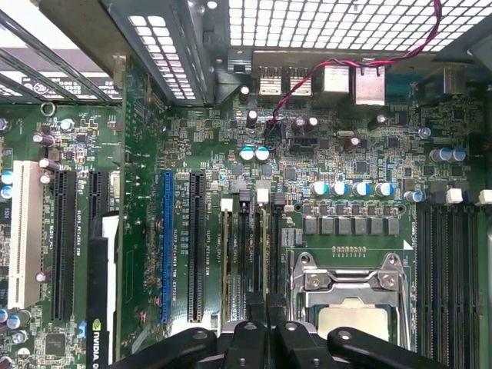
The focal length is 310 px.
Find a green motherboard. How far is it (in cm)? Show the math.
Position in the image: (221, 224)
Edges: (38, 214), (484, 213)
Size in pixels = √((484 − 38)² + (214 − 213)²) = 446 px
Actual size ≈ 28.0 cm
Distance from the camera = focal length × actual size ÷ size in pixels = 310 × 28.0 ÷ 446 = 19.5 cm
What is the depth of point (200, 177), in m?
0.186
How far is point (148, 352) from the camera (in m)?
0.094
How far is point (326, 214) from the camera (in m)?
0.193
